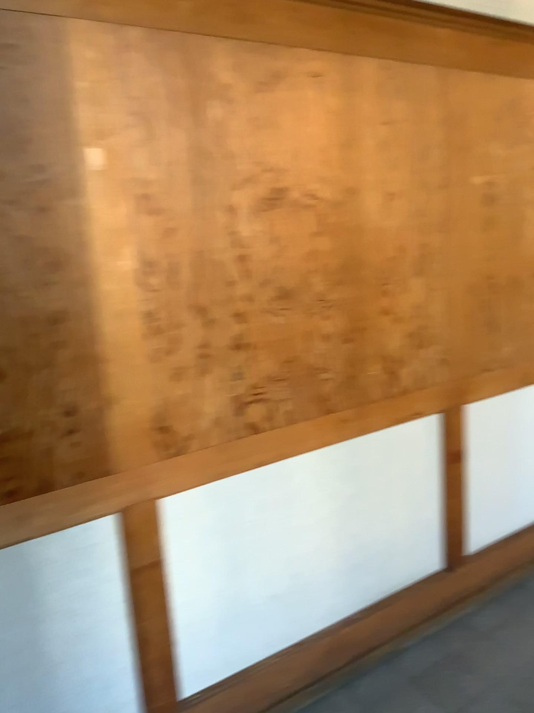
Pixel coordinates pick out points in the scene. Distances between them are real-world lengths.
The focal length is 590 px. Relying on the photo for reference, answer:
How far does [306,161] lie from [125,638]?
146 cm

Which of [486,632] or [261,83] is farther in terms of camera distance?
[486,632]

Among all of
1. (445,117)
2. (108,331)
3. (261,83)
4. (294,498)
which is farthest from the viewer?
(445,117)

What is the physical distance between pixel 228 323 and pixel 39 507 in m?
0.69

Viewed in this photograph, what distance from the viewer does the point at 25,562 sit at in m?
1.48

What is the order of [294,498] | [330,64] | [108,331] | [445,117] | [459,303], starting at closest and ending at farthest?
[108,331] < [330,64] < [294,498] < [445,117] < [459,303]

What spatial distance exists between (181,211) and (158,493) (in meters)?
0.77

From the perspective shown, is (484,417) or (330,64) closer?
(330,64)

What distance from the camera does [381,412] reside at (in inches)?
81.7

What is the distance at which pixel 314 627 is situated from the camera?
2055 mm

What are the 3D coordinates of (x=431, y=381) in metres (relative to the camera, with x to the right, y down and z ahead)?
(0.61, 0.12, 2.19)

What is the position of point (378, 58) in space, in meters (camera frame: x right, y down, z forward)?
(0.36, -0.92, 1.88)

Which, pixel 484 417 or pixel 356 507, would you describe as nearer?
pixel 356 507

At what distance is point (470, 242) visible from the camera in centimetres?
222

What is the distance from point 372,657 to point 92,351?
1558mm

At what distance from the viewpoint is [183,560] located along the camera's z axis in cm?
174

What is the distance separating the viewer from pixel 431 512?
2.32 metres

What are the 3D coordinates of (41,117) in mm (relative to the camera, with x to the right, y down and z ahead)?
(-512, -529, 1354)

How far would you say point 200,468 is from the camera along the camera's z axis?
1709 millimetres

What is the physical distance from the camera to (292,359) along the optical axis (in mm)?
1834

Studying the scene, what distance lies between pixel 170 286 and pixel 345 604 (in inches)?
52.1

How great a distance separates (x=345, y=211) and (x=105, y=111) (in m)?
0.79

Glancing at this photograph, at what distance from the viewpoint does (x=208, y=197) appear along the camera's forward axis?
161 cm
